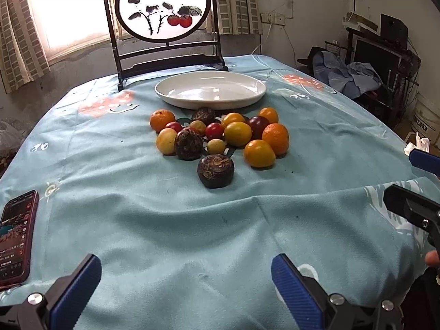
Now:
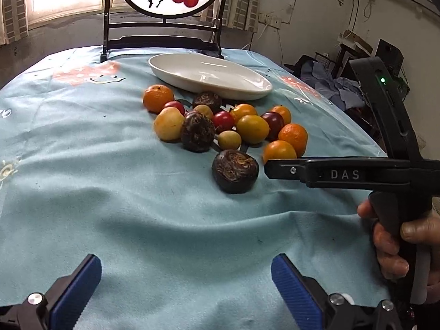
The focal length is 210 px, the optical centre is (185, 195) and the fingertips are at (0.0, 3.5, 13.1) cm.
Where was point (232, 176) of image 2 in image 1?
[209, 174]
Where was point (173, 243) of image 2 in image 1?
[162, 225]
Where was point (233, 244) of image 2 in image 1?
[203, 223]
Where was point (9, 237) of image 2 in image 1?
[55, 232]
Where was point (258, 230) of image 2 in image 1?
[224, 212]
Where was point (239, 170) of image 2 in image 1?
[215, 170]
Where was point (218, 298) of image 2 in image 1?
[187, 260]
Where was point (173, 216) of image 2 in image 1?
[164, 207]
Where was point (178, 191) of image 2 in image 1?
[172, 191]
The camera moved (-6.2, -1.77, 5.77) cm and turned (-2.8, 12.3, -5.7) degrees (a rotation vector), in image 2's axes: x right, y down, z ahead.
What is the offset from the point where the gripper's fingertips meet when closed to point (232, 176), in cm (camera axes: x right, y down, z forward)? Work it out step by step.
Match in image 1: (209, 174)
Lens distortion: small
Without the rotation = (209, 174) rotated by (2.8, -12.3, 5.7) degrees = (166, 164)
Disparity in x = 166 − 232 = -66 px
Pixels from centre = 166 − 185 = -19 px
Depth = (focal length × move right − pixels from centre × move ahead) ÷ disparity = (210 × (-6.2) − (-19) × 5.77) ÷ (-66) = (-1302 − (-109.63)) ÷ (-66) = -1192.37 ÷ (-66) = 18.1 cm
Right of the camera = (x − centre x) × depth ÷ focal length = (232 − 185) × 18.1 ÷ 210 = 4.1 cm
Down from the camera = (y − centre y) × depth ÷ focal length = (176 − 195) × 18.1 ÷ 210 = -1.6 cm
Offset = (right, down, depth) − fingertips = (4.1, -1.6, 18.1) − (0.0, 3.5, 13.1) = (4.1, -5.1, 5.0) cm
If I closed now, would that point be between the fingertips? no
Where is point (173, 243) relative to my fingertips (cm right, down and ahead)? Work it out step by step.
Match in image 1: (162, 225)
Lens distortion: small
Without the rotation = (162, 225) rotated by (2.8, -12.3, 5.7) degrees = (112, 211)
Disparity in x = 112 − 173 = -61 px
Pixels from centre = 112 − 185 = -73 px
Depth = (focal length × move right − pixels from centre × move ahead) ÷ disparity = (210 × (-6.2) − (-73) × 5.77) ÷ (-61) = (-1302 − (-421.21)) ÷ (-61) = -880.79 ÷ (-61) = 14.4 cm
Right of the camera = (x − centre x) × depth ÷ focal length = (173 − 185) × 14.4 ÷ 210 = -0.8 cm
Down from the camera = (y − centre y) × depth ÷ focal length = (243 − 195) × 14.4 ÷ 210 = 3.3 cm
Offset = (right, down, depth) − fingertips = (-0.8, 3.3, 14.4) − (0.0, 3.5, 13.1) = (-0.8, -0.2, 1.3) cm
If I closed now, would that point be between the fingertips? maybe
